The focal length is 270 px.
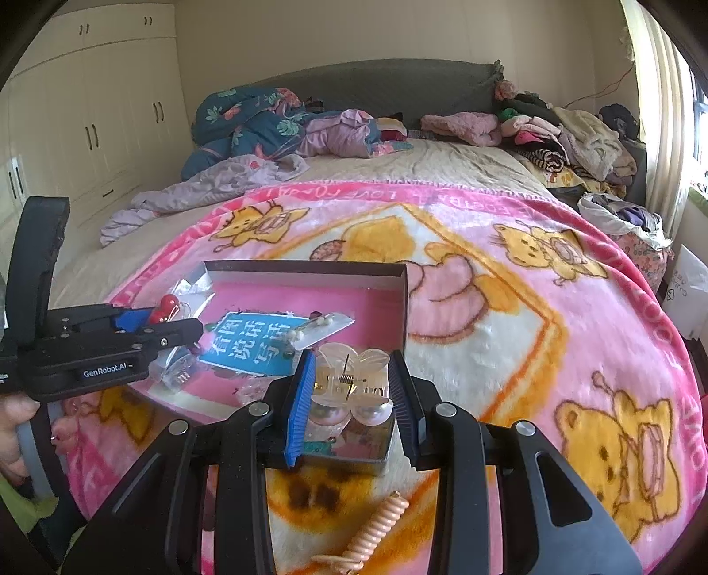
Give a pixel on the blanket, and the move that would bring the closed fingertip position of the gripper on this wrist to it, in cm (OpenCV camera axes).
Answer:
[508, 319], offset (17.8, -0.4, 14.3)

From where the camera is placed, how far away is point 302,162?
3.234 ft

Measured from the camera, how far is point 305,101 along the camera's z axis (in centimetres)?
163.7

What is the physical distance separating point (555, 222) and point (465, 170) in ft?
1.520

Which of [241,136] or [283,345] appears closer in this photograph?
[283,345]

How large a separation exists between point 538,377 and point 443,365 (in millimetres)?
99

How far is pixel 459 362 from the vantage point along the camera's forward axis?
239 millimetres

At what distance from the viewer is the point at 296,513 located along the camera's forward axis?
149 millimetres

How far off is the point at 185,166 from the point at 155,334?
1.347m

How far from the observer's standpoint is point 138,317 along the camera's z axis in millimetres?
171

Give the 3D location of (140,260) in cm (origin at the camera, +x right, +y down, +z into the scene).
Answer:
(-54.9, -7.9, 54.8)

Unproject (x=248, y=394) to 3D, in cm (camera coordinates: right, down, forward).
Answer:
(-7.8, 7.8, 18.6)

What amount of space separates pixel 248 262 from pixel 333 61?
2160 mm

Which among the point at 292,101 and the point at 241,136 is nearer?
the point at 241,136

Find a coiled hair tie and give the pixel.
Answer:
(376, 526)

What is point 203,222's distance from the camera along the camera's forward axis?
1.869ft

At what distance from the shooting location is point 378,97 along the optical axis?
61.41 inches

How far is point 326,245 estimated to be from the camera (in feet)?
1.436

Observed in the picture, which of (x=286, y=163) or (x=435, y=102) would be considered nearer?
(x=286, y=163)
